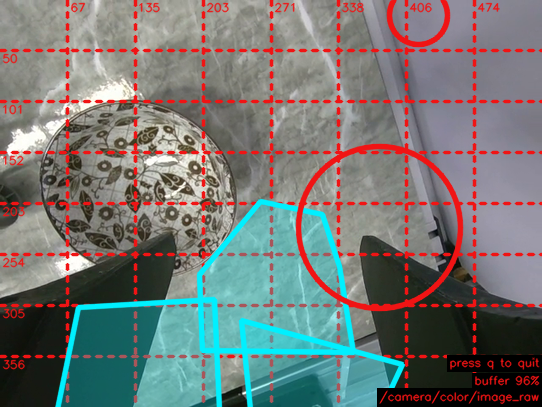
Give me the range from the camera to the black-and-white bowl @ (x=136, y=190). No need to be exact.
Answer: Depth: 25cm.
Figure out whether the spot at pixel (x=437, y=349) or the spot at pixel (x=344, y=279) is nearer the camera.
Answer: Should be the spot at pixel (x=437, y=349).
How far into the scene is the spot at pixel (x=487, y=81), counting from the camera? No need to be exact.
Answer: 19cm.
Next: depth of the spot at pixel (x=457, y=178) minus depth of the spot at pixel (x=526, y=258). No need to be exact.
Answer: Approximately 4cm.
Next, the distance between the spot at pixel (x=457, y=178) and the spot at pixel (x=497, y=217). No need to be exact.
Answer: About 5cm, straight-line.
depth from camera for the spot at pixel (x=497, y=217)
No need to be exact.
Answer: The camera is 25cm from the spot at pixel (x=497, y=217).
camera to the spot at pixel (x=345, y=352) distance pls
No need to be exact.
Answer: Approximately 34cm.
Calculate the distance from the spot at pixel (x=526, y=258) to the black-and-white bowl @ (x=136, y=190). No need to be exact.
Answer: Best guess: 29cm.
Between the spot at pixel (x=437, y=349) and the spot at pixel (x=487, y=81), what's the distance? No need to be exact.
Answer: About 18cm apart.
